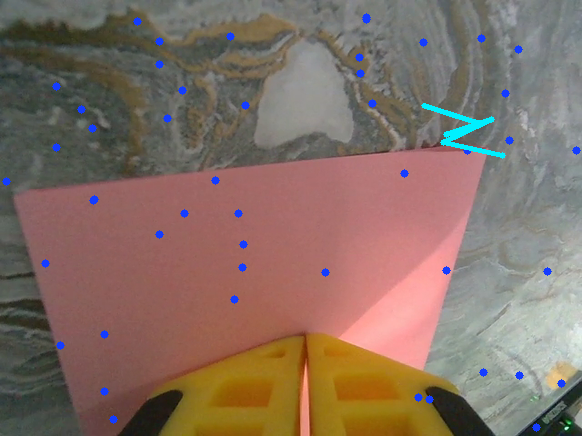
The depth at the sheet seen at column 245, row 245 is 68 mm.
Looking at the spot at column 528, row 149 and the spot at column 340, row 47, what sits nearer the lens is the spot at column 340, row 47.
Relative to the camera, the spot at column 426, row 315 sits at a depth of 118 mm.
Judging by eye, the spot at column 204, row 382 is 67 mm from the camera.
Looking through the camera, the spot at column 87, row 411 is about 65 mm away.
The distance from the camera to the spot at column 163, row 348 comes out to 68 mm.
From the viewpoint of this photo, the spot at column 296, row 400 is 61 mm away.
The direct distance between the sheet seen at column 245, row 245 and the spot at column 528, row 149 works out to 99 mm.
